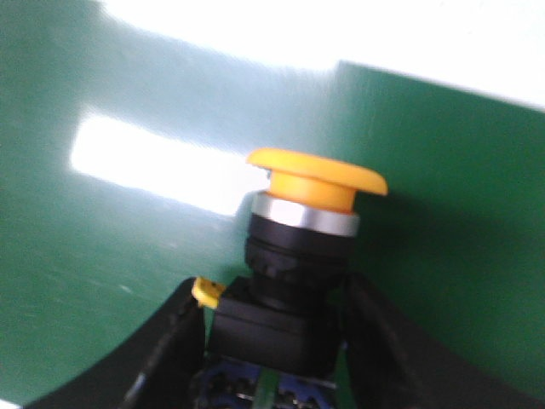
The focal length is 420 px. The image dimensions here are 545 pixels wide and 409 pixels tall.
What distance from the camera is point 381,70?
15.0 cm

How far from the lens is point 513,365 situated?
14.5 centimetres

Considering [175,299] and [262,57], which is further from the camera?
[262,57]

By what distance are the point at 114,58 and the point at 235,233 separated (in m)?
0.078

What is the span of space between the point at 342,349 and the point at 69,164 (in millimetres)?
123

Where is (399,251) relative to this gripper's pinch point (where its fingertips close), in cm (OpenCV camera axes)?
(4.3, -1.2, 3.2)

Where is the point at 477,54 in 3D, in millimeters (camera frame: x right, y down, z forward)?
(74, -49, 150)

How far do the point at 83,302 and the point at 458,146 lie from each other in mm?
145

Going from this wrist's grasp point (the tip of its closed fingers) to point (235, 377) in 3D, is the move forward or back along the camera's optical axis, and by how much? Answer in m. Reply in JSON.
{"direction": "back", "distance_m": 0.030}

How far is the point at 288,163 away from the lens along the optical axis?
0.098 meters

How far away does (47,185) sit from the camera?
155 millimetres

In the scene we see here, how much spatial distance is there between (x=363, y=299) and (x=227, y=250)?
6.2cm

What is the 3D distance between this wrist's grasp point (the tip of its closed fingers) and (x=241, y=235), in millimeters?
41

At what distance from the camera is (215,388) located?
6.6 centimetres

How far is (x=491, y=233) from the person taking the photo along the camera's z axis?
0.480 feet

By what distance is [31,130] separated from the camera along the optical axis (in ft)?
0.513

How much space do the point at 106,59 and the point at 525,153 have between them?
153mm

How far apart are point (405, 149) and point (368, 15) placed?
50 mm

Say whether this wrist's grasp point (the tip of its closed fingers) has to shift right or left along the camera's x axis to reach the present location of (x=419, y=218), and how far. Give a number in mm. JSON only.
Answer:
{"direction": "right", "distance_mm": 50}

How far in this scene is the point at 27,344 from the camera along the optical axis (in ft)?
0.506

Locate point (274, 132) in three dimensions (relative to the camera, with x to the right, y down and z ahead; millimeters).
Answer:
(2, -22, 152)

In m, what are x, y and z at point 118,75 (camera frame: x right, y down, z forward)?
(-0.055, -0.044, 0.155)

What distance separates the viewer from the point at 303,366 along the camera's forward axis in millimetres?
94

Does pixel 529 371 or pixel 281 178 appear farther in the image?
pixel 529 371
